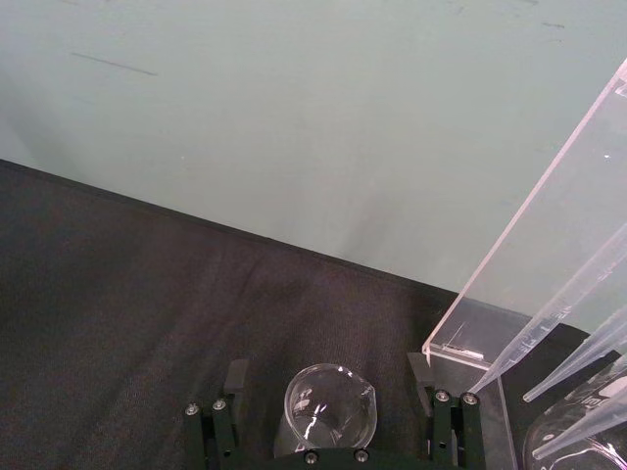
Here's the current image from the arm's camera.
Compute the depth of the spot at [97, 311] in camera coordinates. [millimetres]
218
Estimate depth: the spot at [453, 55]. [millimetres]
418
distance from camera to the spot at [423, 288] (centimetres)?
28.2
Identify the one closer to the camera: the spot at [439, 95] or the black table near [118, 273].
black table near [118, 273]
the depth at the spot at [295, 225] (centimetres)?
64.0
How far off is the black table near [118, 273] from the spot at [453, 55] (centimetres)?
39.5
